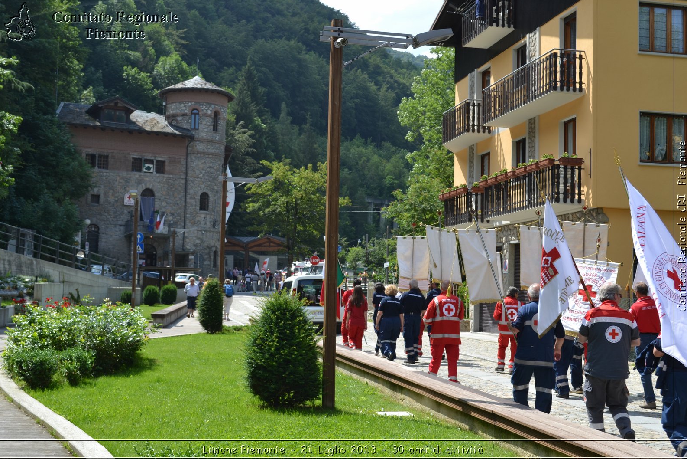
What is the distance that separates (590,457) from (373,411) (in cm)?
408

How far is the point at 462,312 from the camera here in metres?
14.2

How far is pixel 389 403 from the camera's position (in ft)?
35.9

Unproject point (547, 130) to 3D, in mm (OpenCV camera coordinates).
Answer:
(6333, -3062, 22857)

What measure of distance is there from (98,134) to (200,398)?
54.6 m

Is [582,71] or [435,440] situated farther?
[582,71]

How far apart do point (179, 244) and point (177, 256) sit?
50.6 inches

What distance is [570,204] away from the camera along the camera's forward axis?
66.2ft

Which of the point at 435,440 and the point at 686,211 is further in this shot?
the point at 686,211

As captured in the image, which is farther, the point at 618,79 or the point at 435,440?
the point at 618,79

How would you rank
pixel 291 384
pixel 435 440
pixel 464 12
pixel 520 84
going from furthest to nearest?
pixel 464 12 → pixel 520 84 → pixel 291 384 → pixel 435 440

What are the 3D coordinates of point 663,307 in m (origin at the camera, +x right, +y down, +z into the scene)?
(3.04, 0.74, 7.00)

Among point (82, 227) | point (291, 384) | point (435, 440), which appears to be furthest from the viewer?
point (82, 227)

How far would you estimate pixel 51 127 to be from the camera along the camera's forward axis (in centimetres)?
4699

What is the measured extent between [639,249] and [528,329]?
2.57m

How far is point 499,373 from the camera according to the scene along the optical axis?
49.2 feet

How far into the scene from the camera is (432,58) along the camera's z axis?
143ft

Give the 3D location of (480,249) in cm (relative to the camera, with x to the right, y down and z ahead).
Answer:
(271, 40, 1458)

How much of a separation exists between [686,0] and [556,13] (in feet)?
11.7

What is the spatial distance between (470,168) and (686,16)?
10.7 metres

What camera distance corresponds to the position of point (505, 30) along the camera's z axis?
2540 centimetres

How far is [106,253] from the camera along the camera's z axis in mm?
61345

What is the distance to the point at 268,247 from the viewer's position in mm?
71814
